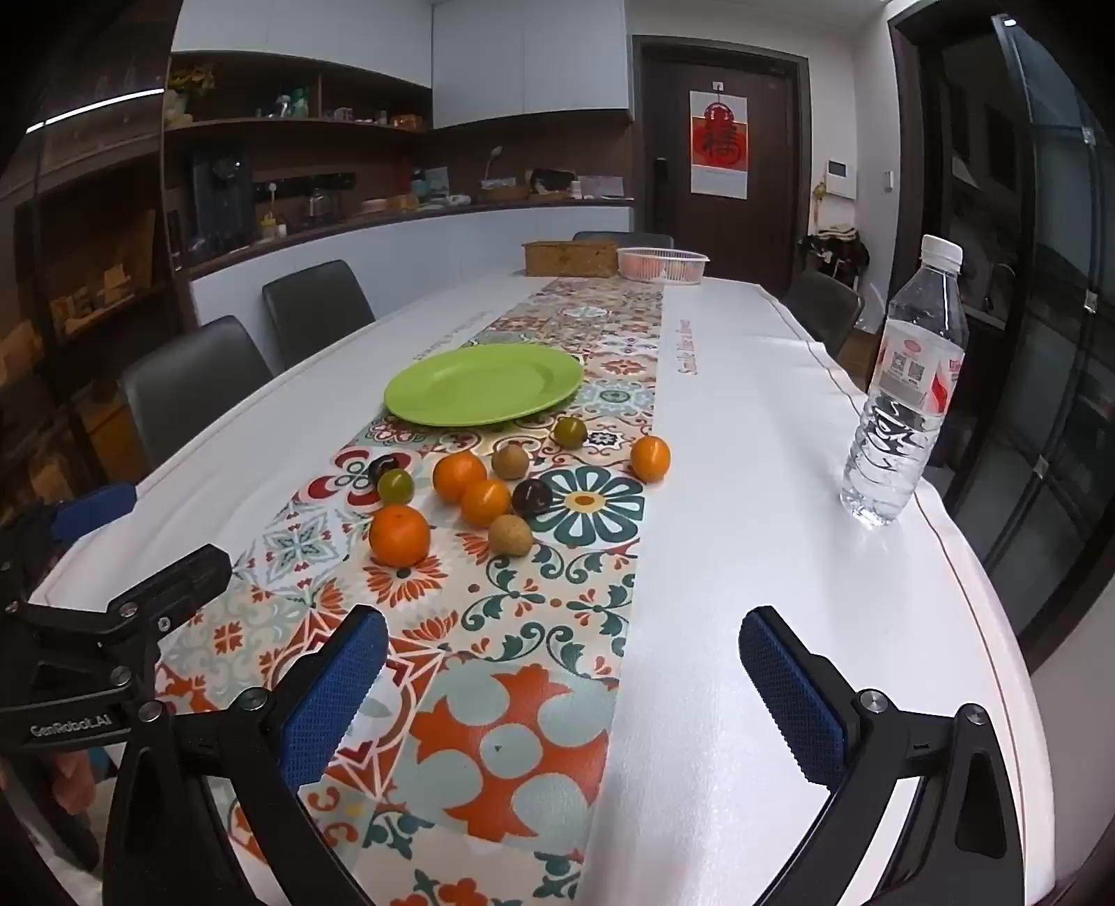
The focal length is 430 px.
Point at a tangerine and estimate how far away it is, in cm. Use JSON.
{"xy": [401, 530], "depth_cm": 24.9}
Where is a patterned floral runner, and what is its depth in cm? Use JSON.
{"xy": [458, 791], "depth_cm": 14.9}
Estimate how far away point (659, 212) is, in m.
2.103
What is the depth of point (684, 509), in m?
0.303
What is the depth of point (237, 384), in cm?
77.6
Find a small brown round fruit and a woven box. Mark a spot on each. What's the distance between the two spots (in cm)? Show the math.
Small brown round fruit: at (509, 536), depth ≈ 25.9 cm
Woven box: at (548, 256), depth ≈ 110.4 cm
Gap across the image ≈ 66.9 cm
Depth gap = 110.4 - 25.9 = 84.5 cm
Total distance = √(gap across the image² + depth gap²) = √(66.9² + 84.5²) = 107.8 cm
